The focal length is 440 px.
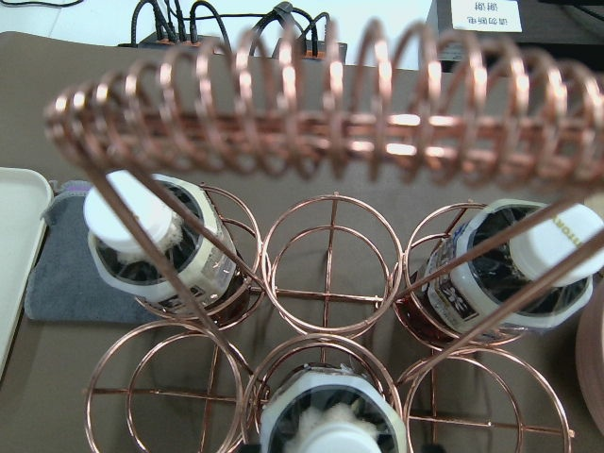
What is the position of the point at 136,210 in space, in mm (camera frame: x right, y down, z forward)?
(-64, -5, 168)

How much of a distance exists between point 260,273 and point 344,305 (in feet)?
0.415

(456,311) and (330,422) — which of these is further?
(456,311)

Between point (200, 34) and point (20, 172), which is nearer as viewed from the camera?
point (20, 172)

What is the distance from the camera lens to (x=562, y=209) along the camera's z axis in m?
0.097

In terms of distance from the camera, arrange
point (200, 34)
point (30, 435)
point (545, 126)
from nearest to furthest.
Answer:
point (545, 126) < point (30, 435) < point (200, 34)

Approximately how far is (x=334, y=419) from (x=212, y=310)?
0.375 feet

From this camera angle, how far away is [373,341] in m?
0.358

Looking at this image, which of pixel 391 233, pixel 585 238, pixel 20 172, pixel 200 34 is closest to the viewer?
pixel 585 238

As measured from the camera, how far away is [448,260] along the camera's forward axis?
216 millimetres

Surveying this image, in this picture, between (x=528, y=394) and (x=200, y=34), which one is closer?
(x=528, y=394)

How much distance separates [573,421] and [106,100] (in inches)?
15.66

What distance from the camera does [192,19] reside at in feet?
1.799

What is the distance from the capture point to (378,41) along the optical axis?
6.1 centimetres

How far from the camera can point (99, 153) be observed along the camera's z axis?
2.60 inches

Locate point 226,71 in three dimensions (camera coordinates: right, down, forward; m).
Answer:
(-0.080, -0.160, 0.455)

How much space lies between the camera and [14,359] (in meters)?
0.359

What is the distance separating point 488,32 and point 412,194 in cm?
25.5

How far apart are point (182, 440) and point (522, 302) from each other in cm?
30.8

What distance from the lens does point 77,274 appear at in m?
0.371

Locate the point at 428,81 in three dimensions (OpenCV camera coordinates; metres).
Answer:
(0.017, -0.019, 0.058)

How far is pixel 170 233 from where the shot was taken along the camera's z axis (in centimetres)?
18.8

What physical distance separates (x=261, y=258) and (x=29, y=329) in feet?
0.787
